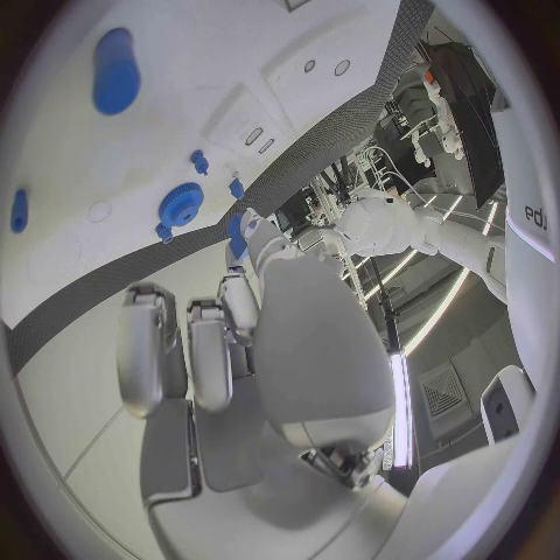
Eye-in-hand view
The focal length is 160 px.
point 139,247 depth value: 18.1 centimeters
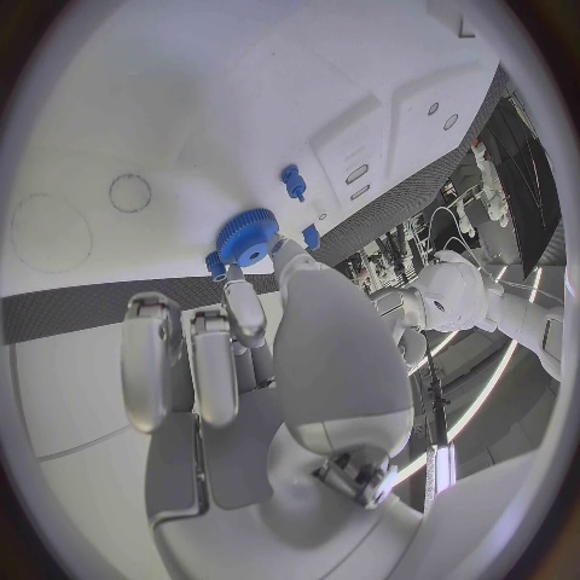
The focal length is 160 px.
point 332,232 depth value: 28.3 centimeters
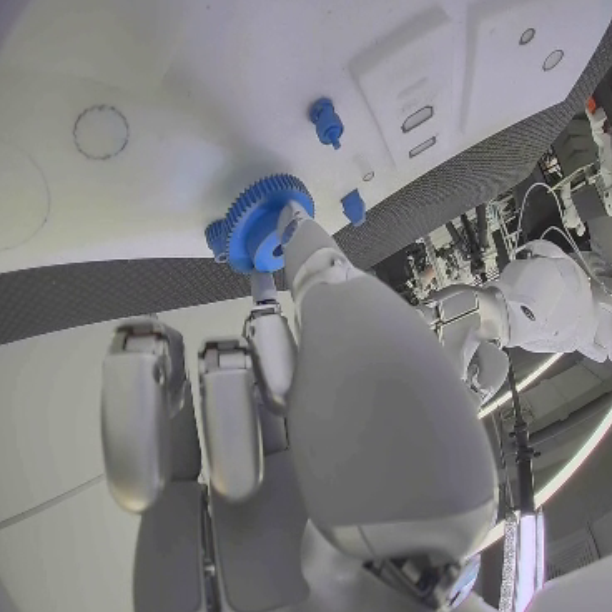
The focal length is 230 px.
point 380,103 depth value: 10.2 centimeters
